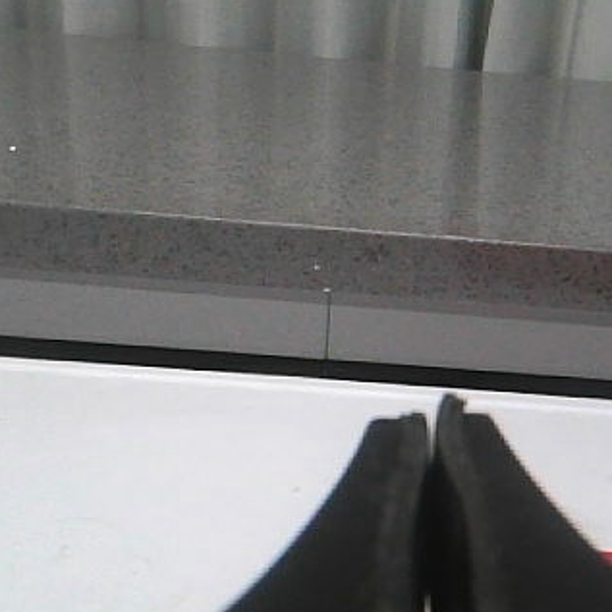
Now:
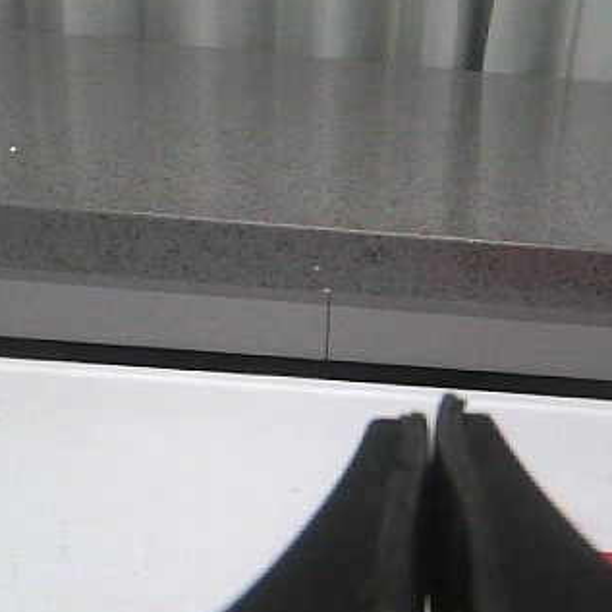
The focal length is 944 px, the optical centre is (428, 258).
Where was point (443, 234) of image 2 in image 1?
[443, 233]
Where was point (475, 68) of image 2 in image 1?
[476, 68]
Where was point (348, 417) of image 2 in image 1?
[348, 417]
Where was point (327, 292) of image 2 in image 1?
[327, 291]
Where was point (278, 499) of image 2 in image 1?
[278, 498]
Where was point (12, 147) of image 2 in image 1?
[12, 146]
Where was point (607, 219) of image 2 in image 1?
[607, 218]
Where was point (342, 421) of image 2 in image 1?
[342, 421]
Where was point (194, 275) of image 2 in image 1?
[193, 274]
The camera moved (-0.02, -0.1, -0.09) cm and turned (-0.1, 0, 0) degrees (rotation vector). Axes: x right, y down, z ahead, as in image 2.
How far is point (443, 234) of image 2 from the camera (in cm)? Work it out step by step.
Match in image 1: (443, 233)
Lens distortion: small
Corrected for the turn = (443, 233) rotated by (0.1, 0, 0) degrees = (443, 231)
Disparity in y = 231 − 234 = -3 px, too small to triangulate
Depth ≈ 54.7 cm
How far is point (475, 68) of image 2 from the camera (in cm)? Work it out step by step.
Match in image 1: (476, 68)
Lens distortion: small
Corrected for the turn = (476, 68) rotated by (0.1, 0, 0) degrees = (476, 66)
Disparity in y = 66 − 68 = -2 px, too small to triangulate
Depth ≈ 118.5 cm
